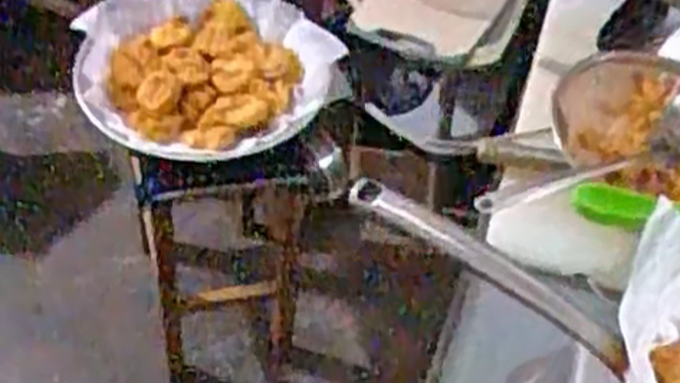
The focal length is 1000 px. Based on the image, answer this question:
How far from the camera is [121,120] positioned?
1.29 meters

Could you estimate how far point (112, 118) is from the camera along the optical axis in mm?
1293

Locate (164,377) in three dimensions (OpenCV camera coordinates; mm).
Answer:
(-322, 342, 1807)

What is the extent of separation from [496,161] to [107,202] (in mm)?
1049

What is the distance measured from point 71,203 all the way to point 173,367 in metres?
0.41

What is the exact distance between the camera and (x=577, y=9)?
52.20 inches

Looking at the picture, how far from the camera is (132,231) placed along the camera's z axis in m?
1.92

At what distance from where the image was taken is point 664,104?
114.1 cm

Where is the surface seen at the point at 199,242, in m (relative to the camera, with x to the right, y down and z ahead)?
(-0.278, 0.101, 1.946)

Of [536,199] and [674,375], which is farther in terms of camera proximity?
[536,199]

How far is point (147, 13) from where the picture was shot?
1.51m

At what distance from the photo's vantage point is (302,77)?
142.4cm

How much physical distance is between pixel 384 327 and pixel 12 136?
99.8 centimetres

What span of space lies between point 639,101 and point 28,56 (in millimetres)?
1366

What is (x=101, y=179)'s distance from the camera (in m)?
2.00

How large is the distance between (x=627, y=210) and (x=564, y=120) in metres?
0.23

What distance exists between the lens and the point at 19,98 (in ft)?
7.10

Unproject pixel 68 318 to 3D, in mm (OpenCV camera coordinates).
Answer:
(-525, 247, 1886)

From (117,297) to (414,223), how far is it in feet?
4.15
